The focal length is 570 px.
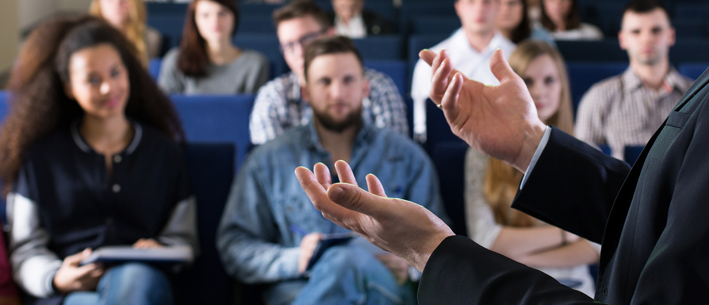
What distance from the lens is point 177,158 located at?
1336 mm

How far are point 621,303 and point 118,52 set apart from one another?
127 cm

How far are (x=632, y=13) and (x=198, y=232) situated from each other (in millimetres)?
1689

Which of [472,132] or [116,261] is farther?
[116,261]

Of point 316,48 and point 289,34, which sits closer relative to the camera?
point 316,48

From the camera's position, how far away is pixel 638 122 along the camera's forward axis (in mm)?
2029

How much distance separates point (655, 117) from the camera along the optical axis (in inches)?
79.9

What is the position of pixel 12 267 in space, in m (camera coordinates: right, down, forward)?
(-0.71, 0.24, 1.19)

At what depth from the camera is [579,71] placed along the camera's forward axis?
2266 millimetres

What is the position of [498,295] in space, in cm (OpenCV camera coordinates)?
(10, 10, 40)

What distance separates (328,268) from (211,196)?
1.42 ft

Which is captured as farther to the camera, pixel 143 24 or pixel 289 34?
pixel 143 24

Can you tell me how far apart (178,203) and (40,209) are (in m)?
0.28

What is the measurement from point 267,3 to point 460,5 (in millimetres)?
1938

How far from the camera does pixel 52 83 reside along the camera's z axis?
53.2 inches

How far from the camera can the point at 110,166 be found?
1287 mm

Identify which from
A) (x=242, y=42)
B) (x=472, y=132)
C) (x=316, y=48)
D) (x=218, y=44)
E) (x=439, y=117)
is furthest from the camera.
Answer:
(x=242, y=42)

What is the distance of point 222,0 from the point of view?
219 cm

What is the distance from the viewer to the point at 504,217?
1.34m

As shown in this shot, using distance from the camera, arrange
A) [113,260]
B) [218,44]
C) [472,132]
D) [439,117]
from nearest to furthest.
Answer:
[472,132] → [113,260] → [439,117] → [218,44]

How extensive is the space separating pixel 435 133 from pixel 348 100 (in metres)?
0.51

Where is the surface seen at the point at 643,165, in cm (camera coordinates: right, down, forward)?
(21, 1, 41)

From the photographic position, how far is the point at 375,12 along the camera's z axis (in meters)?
3.50
